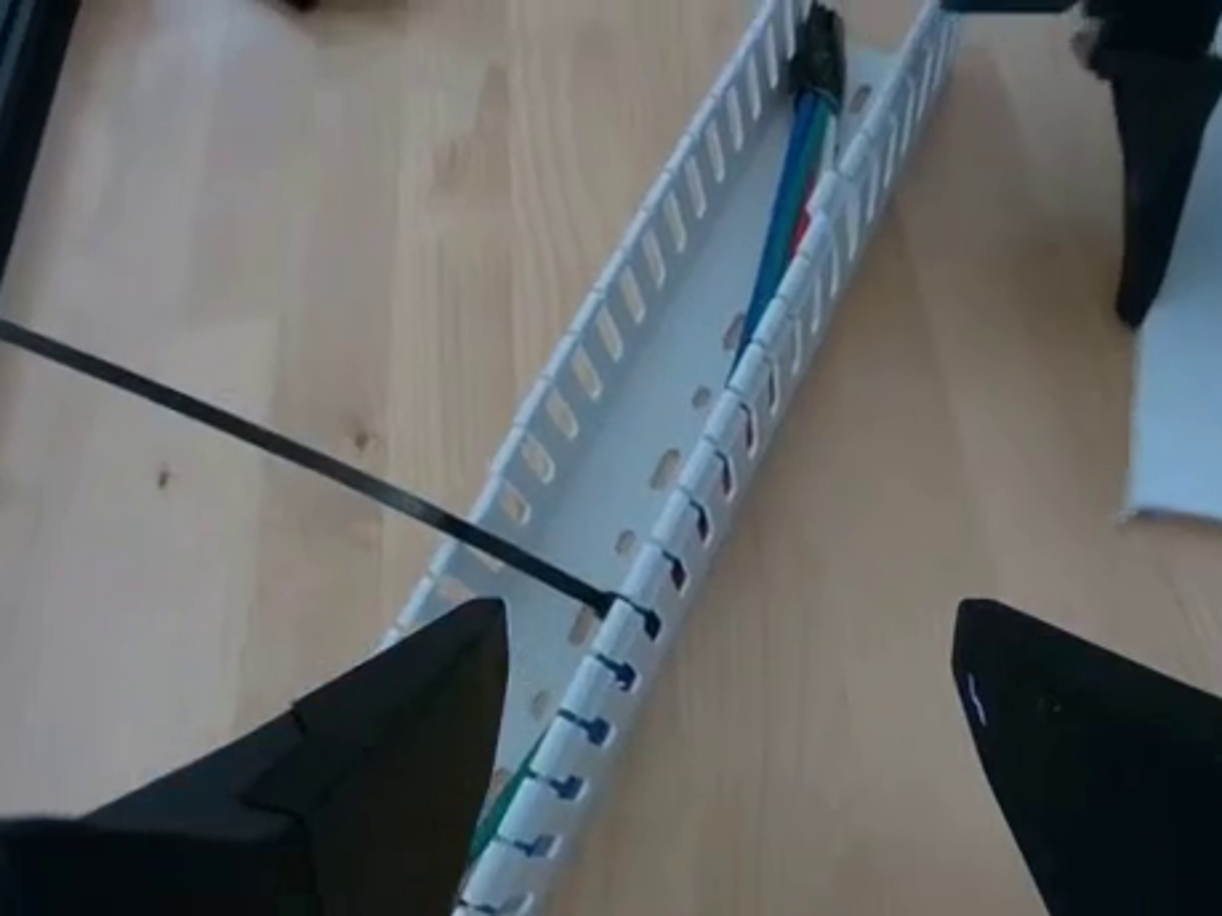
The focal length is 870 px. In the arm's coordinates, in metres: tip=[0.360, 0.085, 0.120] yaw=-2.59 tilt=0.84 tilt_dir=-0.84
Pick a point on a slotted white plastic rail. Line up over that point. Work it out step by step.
Slotted white plastic rail: pixel (634, 451)
Where the gripper would land: (807, 782)
Gap right in the picture: about -0.044 m
Gap up in the picture: about 0.098 m
Picture right, in the arm's axes = (cos(yaw), sin(yaw)) = (cos(-2.59), sin(-2.59)) = (-0.852, -0.524)
Picture up, in the arm's axes = (-sin(yaw), cos(yaw)) = (0.524, -0.852)
Move = gap right * picture right + gap up * picture up = -0.044 * (-0.852, -0.524) + 0.098 * (0.524, -0.852) = (0.089, -0.060) m
Goal = tip + move = (0.360, 0.085) + (0.089, -0.060) = (0.449, 0.025) m
Length of the move = sqrt(0.089^2 + (-0.060)^2) = 0.107 m
Already lined up (within 0.02 m)? 0.107 >= 0.02, so no
